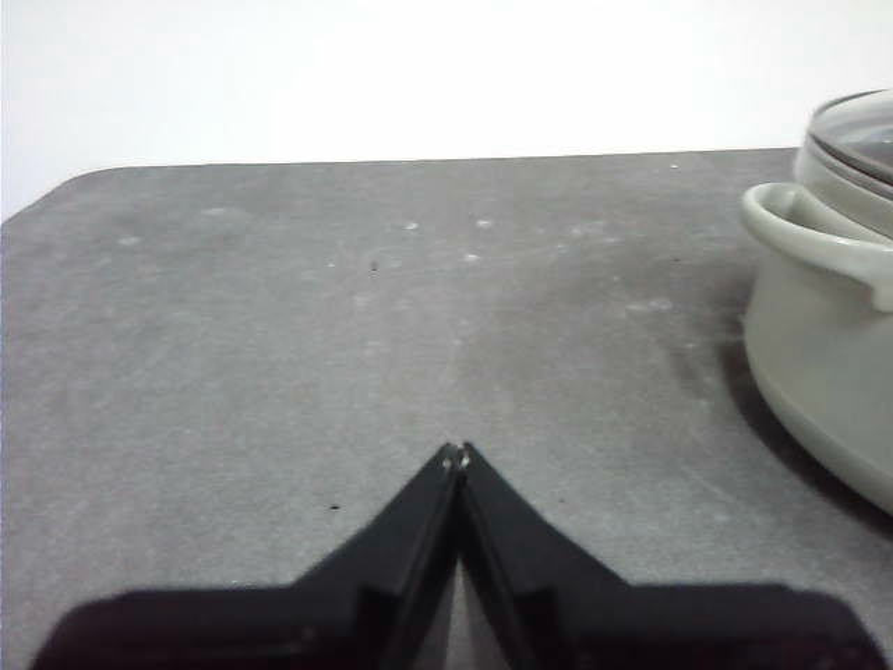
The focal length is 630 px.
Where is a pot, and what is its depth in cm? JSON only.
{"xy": [822, 349], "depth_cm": 26.0}
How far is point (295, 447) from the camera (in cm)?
31.9
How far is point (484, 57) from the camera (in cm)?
69.3
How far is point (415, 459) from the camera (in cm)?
31.1
